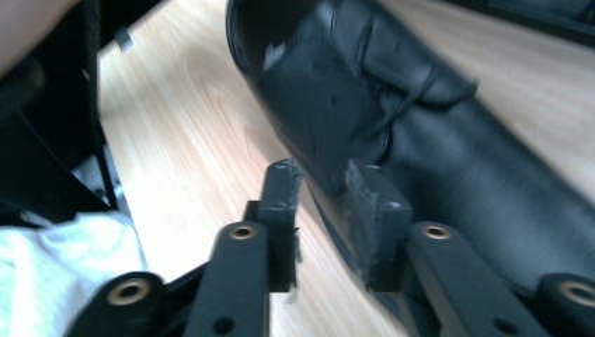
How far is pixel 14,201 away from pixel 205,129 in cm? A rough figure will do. About 26 cm.
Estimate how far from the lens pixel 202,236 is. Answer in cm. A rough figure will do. 23 cm, roughly.
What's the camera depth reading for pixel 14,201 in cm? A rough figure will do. Looks like 35 cm.
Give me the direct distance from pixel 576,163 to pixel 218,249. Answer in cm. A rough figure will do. About 20 cm apart.
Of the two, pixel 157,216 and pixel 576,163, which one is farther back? That would be pixel 157,216.
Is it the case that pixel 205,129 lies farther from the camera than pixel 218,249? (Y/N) Y
